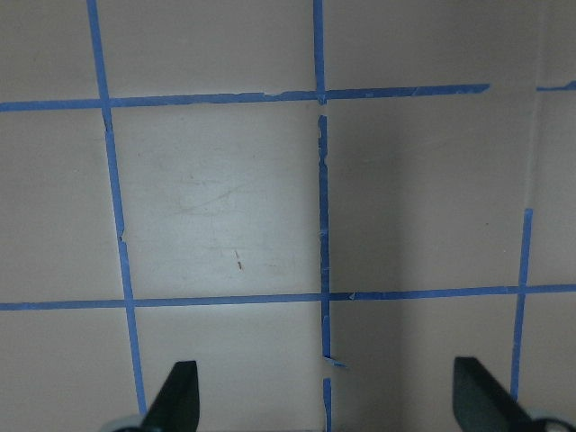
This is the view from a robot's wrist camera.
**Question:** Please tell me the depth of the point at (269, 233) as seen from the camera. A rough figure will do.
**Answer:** approx. 50 centimeters

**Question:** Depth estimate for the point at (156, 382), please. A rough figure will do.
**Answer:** approx. 54 centimeters

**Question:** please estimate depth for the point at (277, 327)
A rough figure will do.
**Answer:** approx. 52 centimeters

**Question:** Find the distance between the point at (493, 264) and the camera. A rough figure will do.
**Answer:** approx. 50 centimeters

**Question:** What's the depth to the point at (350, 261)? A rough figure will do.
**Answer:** approx. 50 centimeters

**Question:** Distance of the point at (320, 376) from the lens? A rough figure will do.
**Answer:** approx. 54 centimeters

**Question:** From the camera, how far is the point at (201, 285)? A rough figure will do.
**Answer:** approx. 51 centimeters

